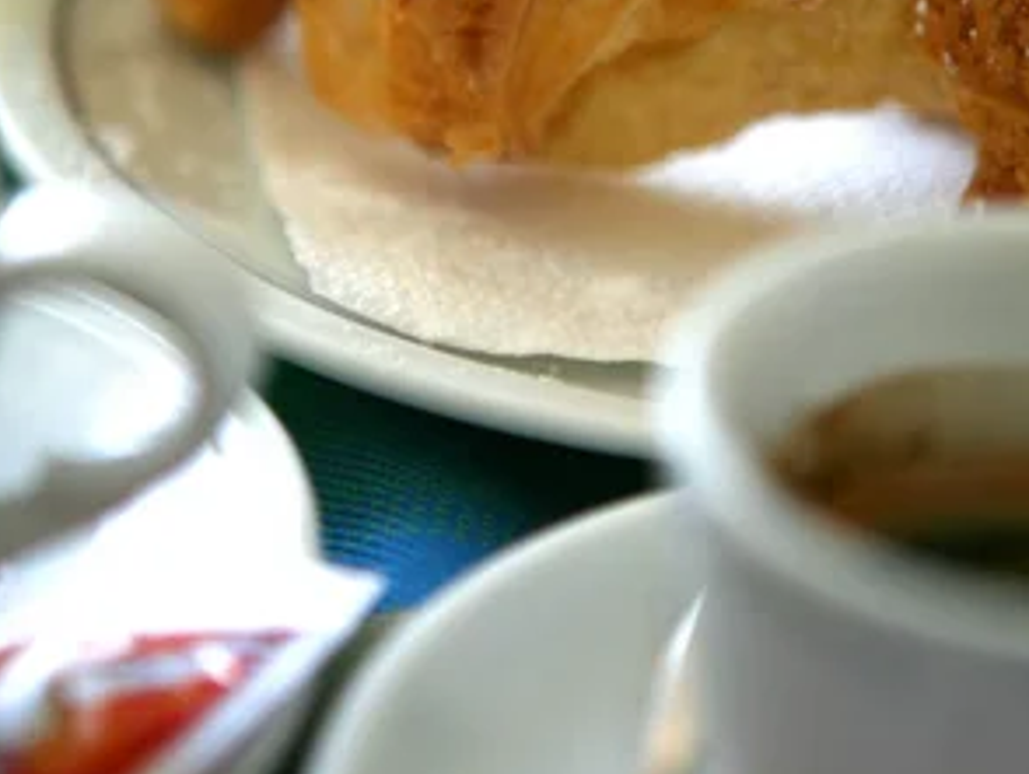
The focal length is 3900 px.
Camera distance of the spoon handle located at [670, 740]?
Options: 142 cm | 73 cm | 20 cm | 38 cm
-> 38 cm
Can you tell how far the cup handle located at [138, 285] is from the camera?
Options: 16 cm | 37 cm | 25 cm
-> 37 cm
